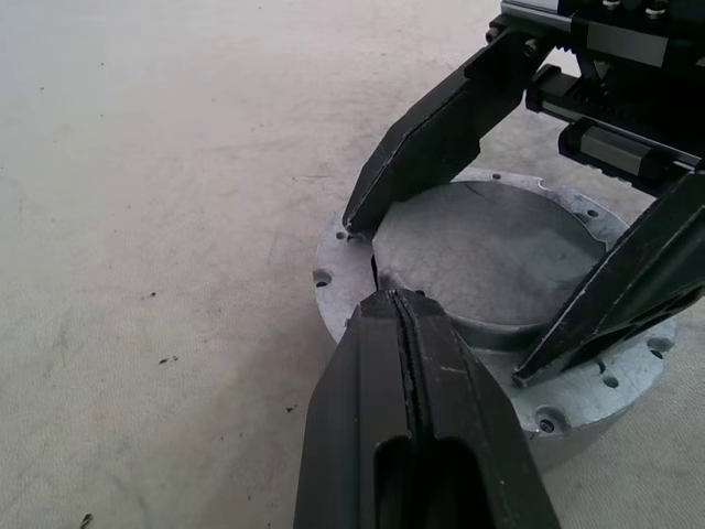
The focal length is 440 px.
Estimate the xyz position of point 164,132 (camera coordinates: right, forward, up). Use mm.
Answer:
(-97, 227, 70)

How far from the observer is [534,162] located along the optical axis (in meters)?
0.196

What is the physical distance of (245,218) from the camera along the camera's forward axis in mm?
181

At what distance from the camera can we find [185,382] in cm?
13.2

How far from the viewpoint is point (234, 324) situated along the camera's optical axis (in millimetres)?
147

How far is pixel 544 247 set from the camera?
0.368ft

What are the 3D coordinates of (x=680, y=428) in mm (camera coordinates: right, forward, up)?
(95, 120, -47)

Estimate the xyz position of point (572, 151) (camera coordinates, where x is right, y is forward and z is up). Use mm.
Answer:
(69, 131, 35)

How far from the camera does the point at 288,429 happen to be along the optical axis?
122 mm

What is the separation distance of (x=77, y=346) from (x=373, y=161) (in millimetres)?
114

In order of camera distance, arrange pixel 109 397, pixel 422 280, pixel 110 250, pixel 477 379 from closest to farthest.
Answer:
pixel 477 379, pixel 422 280, pixel 109 397, pixel 110 250

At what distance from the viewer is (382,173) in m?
0.120

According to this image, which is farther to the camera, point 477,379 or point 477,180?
point 477,180

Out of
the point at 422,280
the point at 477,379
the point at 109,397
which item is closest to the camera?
the point at 477,379

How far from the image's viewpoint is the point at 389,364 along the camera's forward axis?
2.71 inches

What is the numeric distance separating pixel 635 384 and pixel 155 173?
0.202 meters

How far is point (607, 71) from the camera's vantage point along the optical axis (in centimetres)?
11.5

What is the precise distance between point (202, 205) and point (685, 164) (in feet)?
0.553

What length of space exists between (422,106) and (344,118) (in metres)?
0.116

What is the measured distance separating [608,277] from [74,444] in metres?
0.142

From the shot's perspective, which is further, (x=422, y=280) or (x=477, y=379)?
(x=422, y=280)

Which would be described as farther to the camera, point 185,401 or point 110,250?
point 110,250
